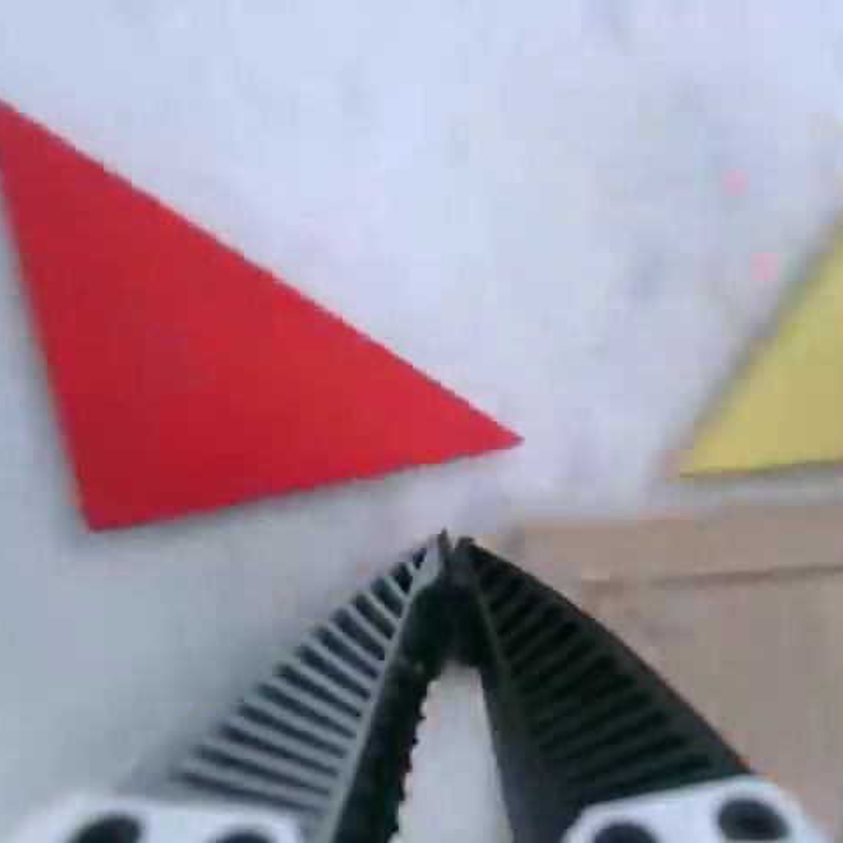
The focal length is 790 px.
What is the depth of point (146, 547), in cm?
12.4
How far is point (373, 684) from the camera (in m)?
0.095
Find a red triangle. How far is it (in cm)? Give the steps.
Position in the image: (201, 360)
Endpoints: (86, 520), (252, 264)
Size in pixels = √((252 - 86)² + (520 - 264)²) = 305 px
Physical size ≈ 4.5 cm
Depth = focal length × physical size / size in pixels = 790 × 4.5 / 305 = 11.7 cm
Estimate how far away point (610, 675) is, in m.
0.096
